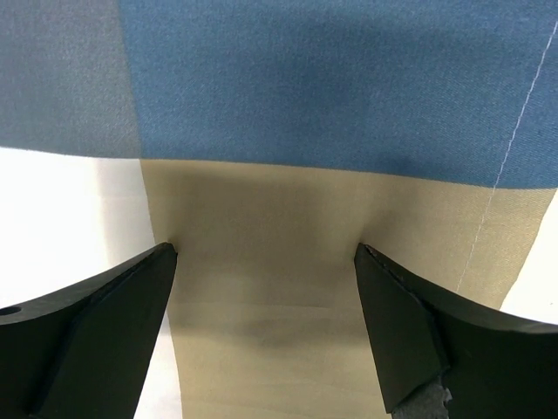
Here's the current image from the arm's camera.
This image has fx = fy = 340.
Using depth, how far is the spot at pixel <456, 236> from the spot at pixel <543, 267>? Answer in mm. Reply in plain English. Going straight from the spot at pixel <456, 236> to the spot at pixel <543, 267> covers 43 mm.
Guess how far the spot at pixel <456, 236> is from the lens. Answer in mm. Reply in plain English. The camera is separated from the spot at pixel <456, 236> by 140 mm.
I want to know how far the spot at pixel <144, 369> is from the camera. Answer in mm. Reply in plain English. From the lens, the spot at pixel <144, 369> is about 118 mm away.
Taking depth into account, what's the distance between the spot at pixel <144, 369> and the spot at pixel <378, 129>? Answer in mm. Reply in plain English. The spot at pixel <144, 369> and the spot at pixel <378, 129> sit about 118 mm from each other.
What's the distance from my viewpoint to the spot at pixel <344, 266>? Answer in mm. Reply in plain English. The camera depth at the spot at pixel <344, 266> is 149 mm.
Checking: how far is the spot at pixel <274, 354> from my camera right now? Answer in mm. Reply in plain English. From the look of it, the spot at pixel <274, 354> is 177 mm from the camera.
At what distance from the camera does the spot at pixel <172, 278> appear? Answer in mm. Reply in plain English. The spot at pixel <172, 278> sits 148 mm from the camera.
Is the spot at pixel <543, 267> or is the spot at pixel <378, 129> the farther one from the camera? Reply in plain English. When the spot at pixel <543, 267> and the spot at pixel <378, 129> are compared by camera distance, the farther is the spot at pixel <543, 267>.
